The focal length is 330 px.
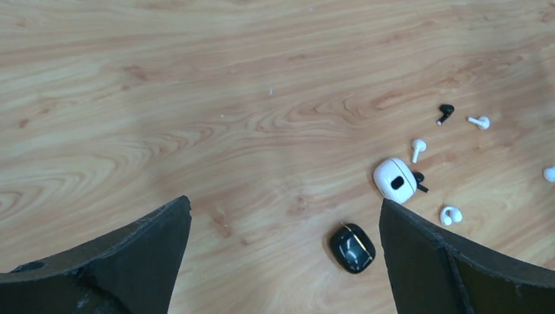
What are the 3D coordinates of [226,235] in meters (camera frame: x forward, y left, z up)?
(0.348, 0.054, -0.083)

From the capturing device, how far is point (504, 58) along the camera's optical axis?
0.50 m

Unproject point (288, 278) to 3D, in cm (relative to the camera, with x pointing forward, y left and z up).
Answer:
(35.7, -1.2, -13.4)

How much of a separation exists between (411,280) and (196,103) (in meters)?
0.30

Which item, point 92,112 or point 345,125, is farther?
point 345,125

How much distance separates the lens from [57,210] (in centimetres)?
31.1

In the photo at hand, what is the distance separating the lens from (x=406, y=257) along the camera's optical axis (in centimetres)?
11.4

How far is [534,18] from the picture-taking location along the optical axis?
533 millimetres

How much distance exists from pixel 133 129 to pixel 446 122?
397 millimetres

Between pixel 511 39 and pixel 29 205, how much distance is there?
2.213ft

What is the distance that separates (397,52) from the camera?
447mm

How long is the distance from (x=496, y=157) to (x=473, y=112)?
2.87 inches

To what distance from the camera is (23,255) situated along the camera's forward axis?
0.30 metres

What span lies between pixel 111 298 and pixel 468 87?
521 mm

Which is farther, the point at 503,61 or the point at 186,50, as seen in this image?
the point at 503,61

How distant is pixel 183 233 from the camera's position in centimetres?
14.0

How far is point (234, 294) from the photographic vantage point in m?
0.34

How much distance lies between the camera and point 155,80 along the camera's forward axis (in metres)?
0.36

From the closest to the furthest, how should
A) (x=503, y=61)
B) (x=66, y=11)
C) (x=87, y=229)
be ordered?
(x=87, y=229) → (x=66, y=11) → (x=503, y=61)

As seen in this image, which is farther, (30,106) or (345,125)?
(345,125)

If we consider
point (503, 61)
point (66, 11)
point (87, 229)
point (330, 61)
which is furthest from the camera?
point (503, 61)

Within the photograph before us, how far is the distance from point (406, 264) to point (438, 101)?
1.309ft

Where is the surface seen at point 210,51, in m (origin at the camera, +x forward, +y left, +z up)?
(0.377, 0.075, 0.119)
